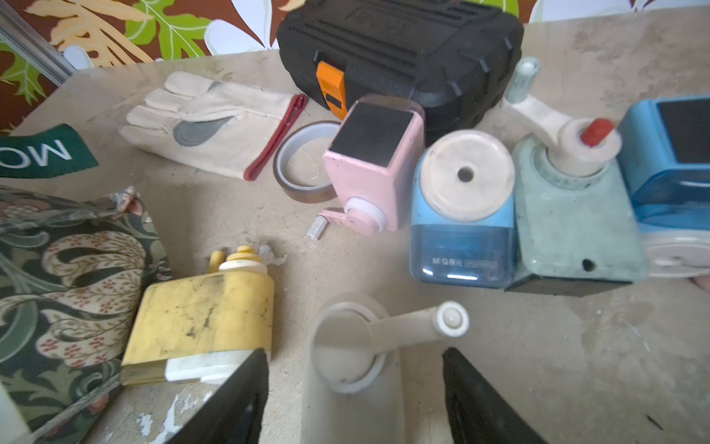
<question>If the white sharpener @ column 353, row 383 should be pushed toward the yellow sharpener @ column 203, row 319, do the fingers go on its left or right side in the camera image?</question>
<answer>Right.</answer>
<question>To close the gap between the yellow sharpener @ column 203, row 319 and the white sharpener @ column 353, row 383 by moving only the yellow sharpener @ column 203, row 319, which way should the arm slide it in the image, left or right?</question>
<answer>Right.</answer>
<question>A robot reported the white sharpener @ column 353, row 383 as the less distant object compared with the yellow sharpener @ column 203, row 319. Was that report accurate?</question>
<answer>Yes.</answer>
